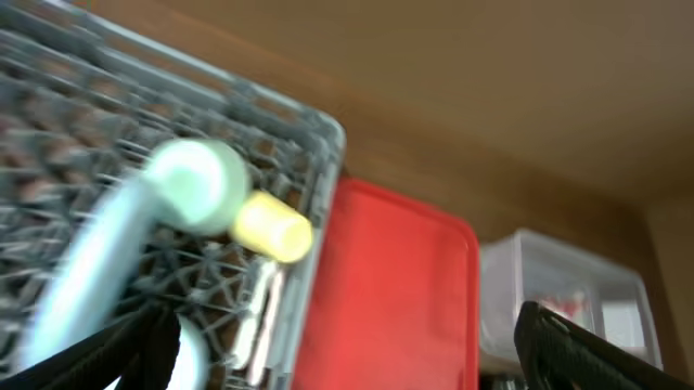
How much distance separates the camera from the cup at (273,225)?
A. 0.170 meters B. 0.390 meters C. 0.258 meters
B
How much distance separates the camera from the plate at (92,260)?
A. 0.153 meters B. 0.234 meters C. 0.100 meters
B
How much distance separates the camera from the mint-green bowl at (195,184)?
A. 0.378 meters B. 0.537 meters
A
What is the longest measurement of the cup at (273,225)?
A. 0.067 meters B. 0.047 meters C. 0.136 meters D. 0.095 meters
D
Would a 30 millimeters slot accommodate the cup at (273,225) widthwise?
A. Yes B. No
B
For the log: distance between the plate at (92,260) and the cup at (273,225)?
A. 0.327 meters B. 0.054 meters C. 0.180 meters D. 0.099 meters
C
